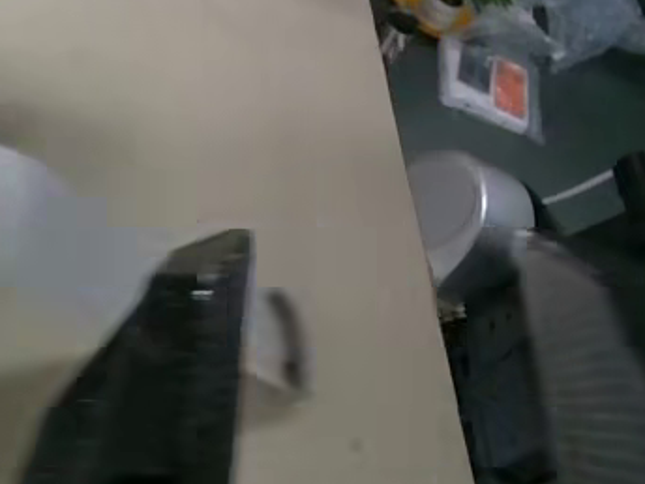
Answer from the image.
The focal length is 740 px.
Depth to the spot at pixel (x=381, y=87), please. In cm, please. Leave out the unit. 23.1
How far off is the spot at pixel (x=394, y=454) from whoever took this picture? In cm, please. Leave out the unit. 16.7
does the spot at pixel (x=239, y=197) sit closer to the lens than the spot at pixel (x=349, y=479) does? no
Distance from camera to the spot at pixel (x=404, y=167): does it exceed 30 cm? no
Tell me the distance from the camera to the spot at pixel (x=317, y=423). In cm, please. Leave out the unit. 16.3
